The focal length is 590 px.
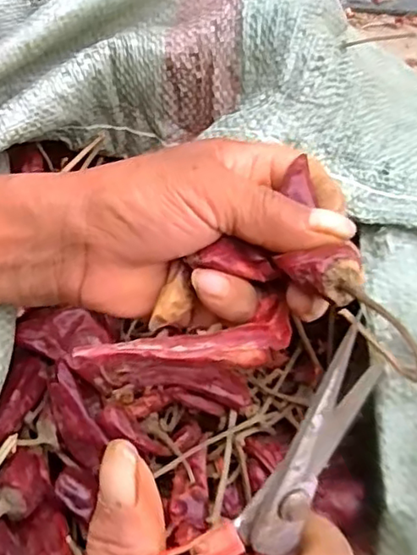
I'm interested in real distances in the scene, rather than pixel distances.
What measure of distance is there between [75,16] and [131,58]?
0.042m

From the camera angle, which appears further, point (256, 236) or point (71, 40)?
point (71, 40)

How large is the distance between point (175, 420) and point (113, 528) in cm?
12.7

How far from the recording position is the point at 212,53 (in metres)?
0.328

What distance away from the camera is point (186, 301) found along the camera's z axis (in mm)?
262

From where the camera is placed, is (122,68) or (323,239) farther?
(122,68)

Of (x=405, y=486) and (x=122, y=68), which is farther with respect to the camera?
(x=122, y=68)

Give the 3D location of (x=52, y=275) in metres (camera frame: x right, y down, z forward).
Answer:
(-0.068, -0.001, 0.255)

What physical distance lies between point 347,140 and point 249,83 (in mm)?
64

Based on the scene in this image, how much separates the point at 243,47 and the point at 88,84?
0.093 m

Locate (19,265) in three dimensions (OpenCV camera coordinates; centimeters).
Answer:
(-8.2, -0.5, 25.2)

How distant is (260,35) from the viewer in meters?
0.328

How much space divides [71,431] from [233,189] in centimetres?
15.1

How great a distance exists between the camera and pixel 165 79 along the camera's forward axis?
13.07 inches

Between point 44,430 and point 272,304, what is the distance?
0.453ft

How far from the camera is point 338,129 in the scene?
32.0 cm

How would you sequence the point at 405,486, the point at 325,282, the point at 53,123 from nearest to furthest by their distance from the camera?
1. the point at 325,282
2. the point at 405,486
3. the point at 53,123

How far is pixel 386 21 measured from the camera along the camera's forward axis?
3.347 ft

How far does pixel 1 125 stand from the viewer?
298 mm

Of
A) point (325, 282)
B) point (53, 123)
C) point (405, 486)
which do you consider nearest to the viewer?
point (325, 282)

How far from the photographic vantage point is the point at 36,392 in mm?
317

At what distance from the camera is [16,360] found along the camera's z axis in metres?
0.318

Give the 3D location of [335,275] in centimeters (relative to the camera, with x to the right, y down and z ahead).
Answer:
(4.4, -0.2, 22.5)
